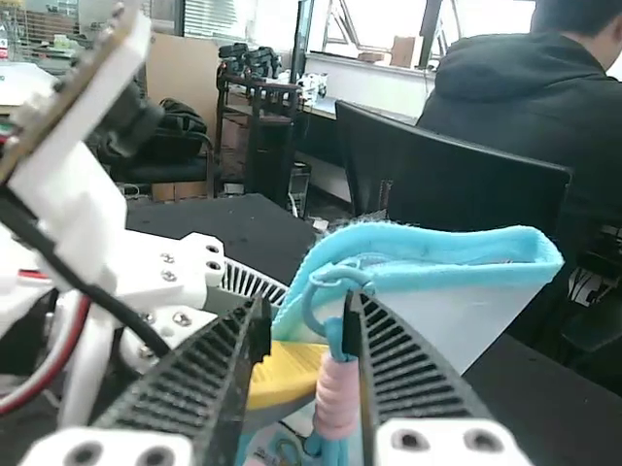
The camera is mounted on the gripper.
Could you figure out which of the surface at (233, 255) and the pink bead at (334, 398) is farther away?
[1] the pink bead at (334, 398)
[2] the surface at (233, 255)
[2] the surface at (233, 255)
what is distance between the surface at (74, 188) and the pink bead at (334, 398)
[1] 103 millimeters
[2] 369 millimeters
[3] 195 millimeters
[1] 103 millimeters
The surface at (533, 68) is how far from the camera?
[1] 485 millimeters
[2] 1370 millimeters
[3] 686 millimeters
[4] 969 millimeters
[3] 686 millimeters
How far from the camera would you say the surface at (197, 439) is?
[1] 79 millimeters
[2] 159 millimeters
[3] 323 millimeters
[1] 79 millimeters
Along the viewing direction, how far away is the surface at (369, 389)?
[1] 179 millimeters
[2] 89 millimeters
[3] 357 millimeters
[2] 89 millimeters
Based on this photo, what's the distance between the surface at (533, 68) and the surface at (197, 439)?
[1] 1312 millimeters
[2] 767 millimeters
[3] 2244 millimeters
[2] 767 millimeters
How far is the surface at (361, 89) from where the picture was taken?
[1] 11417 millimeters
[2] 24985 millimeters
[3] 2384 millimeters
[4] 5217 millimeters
[3] 2384 millimeters
